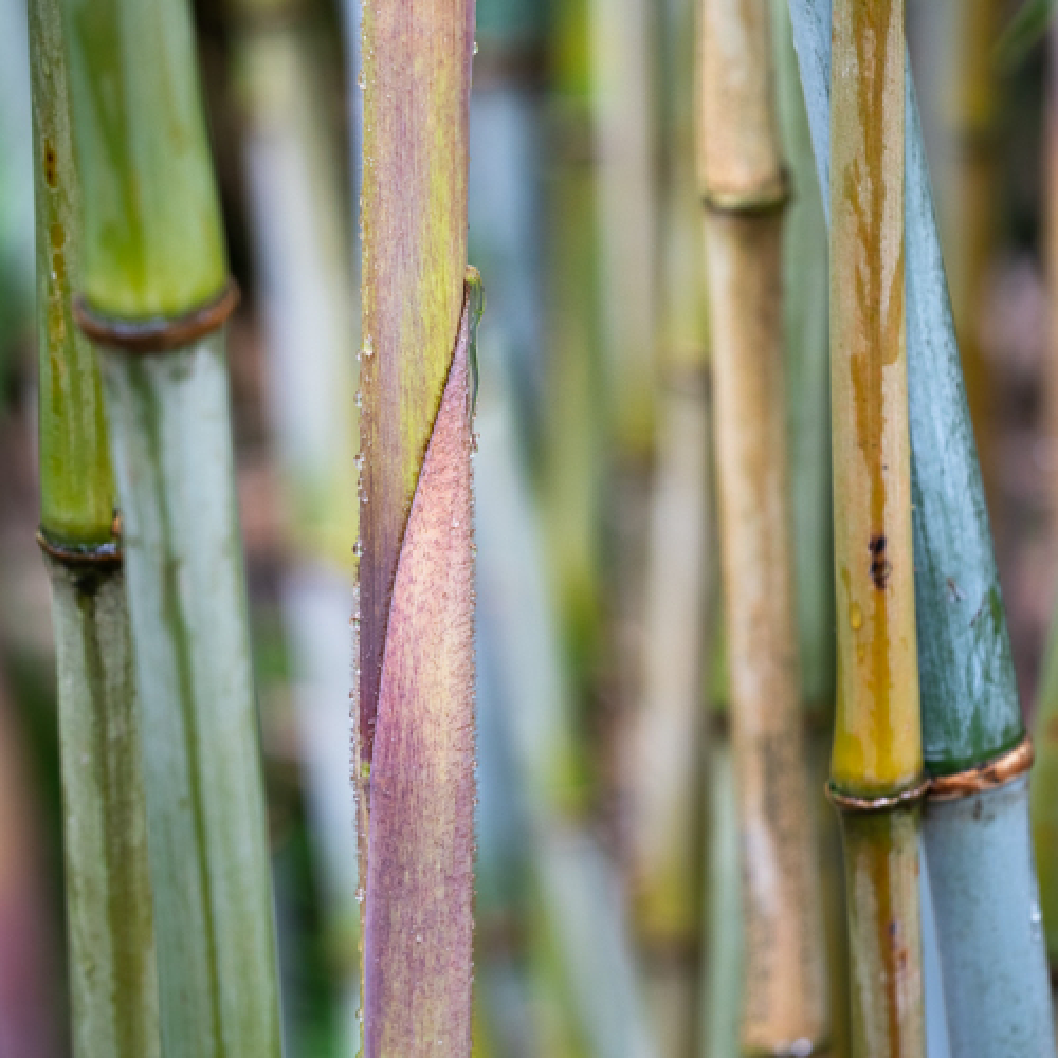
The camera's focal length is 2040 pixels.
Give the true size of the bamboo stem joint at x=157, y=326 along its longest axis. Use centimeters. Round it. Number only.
2

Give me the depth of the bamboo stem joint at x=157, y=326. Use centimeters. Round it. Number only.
24

